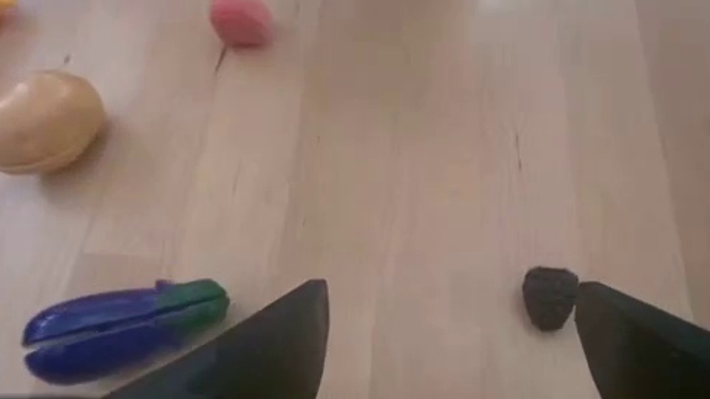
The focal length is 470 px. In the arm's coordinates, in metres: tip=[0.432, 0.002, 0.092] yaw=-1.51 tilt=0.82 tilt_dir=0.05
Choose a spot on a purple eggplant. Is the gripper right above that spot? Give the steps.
Purple eggplant: pixel (121, 326)
Where the gripper would land: (421, 385)
Error right in the picture ≈ -0.117 m
Error up in the picture ≈ 0.015 m
Picture right, in the arm's axes = (cos(yaw), sin(yaw)) = (cos(-1.51), sin(-1.51)) = (0.061, -0.998)
Picture up, in the arm's axes = (-sin(yaw), cos(yaw)) = (0.998, 0.061)
Move = error right · picture right + error up · picture up = -0.117 · (0.061, -0.998) + 0.015 · (0.998, 0.061) = (0.008, 0.118) m
New position = tip + move = (0.432, 0.002) + (0.008, 0.118) = (0.440, 0.120) m
Length of the move = √(0.008² + 0.118²) = 0.118 m
Lined up (within 0.02 m)? 0.118 ≥ 0.02, so no
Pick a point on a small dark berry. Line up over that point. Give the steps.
Small dark berry: pixel (550, 299)
Where the gripper would land: (421, 385)
Error right in the picture ≈ 0.054 m
Error up in the picture ≈ 0.032 m
Picture right, in the arm's axes = (cos(yaw), sin(yaw)) = (cos(-1.51), sin(-1.51)) = (0.061, -0.998)
Picture up, in the arm's axes = (-sin(yaw), cos(yaw)) = (0.998, 0.061)
Move = error right · picture right + error up · picture up = 0.054 · (0.061, -0.998) + 0.032 · (0.998, 0.061) = (0.035, -0.052) m
New position = tip + move = (0.432, 0.002) + (0.035, -0.052) = (0.467, -0.050) m
Length of the move = √(0.035² + (-0.052)²) = 0.063 m
Already lined up (within 0.02 m)? 0.063 ≥ 0.02, so no
